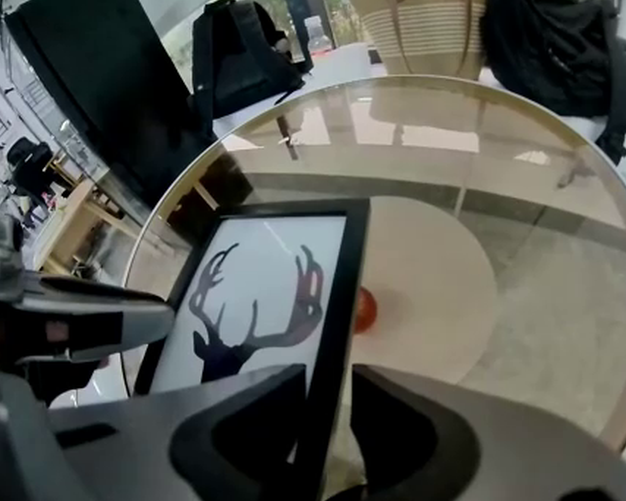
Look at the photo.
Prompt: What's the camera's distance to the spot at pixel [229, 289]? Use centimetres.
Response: About 14.0 centimetres

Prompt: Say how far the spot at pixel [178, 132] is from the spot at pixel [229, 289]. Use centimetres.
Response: About 76.1 centimetres

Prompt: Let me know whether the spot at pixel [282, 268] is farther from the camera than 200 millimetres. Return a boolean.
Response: False

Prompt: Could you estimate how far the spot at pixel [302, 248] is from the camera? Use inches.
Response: About 5.3 inches

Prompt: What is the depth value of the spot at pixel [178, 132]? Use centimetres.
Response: About 63.4 centimetres

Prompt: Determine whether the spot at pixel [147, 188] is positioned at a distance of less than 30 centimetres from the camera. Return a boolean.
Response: False

